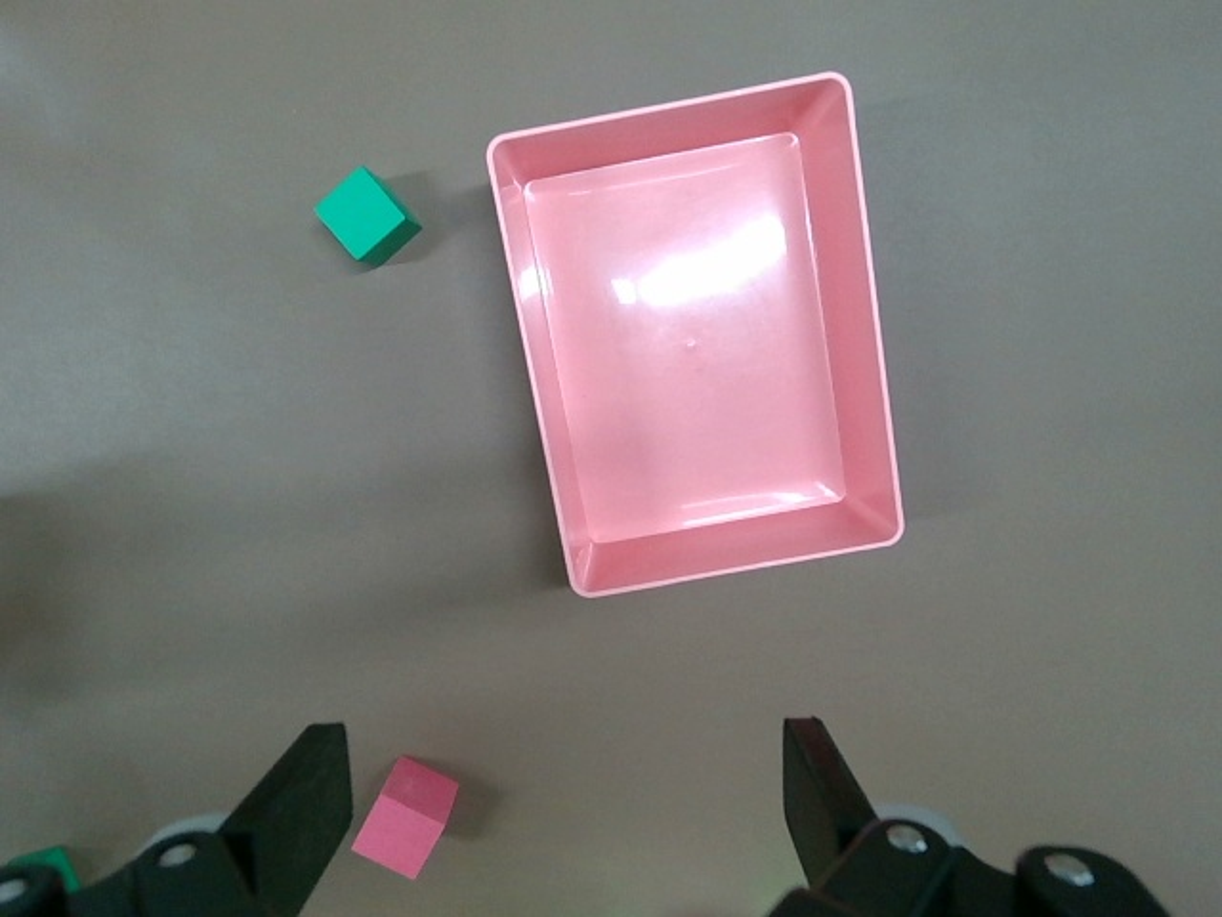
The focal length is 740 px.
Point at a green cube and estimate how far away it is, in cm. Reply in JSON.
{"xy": [363, 211], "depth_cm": 53.7}
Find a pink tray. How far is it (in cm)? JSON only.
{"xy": [690, 239], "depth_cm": 58.4}
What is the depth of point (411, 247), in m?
0.588
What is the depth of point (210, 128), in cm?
57.2
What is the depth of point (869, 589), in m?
0.635
